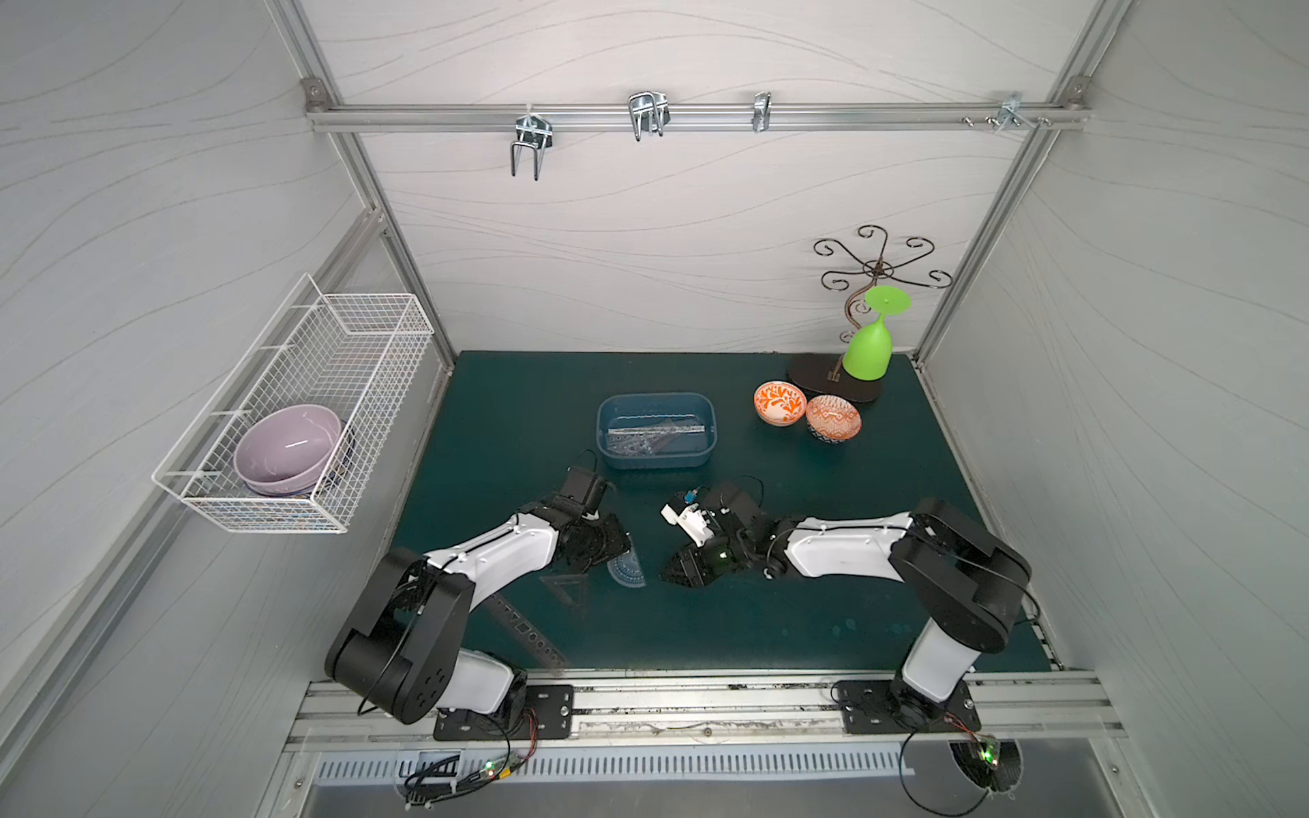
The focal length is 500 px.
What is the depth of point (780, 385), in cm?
111.1
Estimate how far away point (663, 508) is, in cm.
83.4
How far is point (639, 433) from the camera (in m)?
1.065
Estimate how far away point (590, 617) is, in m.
0.852
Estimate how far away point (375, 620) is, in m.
0.446
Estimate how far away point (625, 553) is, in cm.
82.0
